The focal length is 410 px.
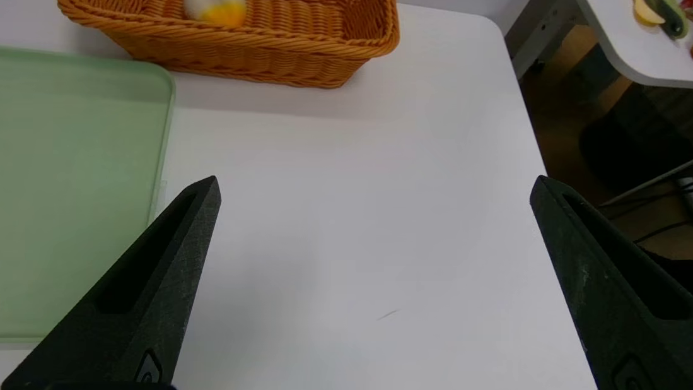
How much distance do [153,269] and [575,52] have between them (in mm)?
2156

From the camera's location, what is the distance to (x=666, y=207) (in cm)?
156.0

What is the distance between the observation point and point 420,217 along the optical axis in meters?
0.394

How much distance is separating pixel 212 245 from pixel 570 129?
166.1cm

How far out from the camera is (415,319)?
0.345 meters

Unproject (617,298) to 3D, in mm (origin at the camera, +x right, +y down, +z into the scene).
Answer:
(52, 20, 78)

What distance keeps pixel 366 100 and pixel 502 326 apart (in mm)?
266

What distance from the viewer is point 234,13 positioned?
0.414m

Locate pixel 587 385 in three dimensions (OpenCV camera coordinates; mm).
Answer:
(207, 164, 349)

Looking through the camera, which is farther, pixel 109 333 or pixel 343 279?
pixel 343 279

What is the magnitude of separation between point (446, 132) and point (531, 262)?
16.2 centimetres

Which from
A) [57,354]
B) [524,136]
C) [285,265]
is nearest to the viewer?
[57,354]

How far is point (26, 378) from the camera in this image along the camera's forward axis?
0.191 ft

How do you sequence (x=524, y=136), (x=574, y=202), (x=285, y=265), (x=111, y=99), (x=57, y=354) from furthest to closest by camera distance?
(x=524, y=136) > (x=111, y=99) > (x=285, y=265) > (x=574, y=202) > (x=57, y=354)

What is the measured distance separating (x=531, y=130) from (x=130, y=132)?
42.9cm

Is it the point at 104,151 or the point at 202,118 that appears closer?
the point at 104,151

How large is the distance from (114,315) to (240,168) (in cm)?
31.8

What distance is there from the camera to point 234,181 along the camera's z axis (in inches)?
14.64

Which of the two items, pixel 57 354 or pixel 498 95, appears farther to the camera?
pixel 498 95

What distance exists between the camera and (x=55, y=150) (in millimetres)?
348

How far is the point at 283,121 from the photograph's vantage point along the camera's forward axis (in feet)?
1.364

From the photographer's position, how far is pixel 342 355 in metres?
0.319

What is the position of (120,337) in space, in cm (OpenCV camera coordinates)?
(-3.7, 2.3, 6.5)
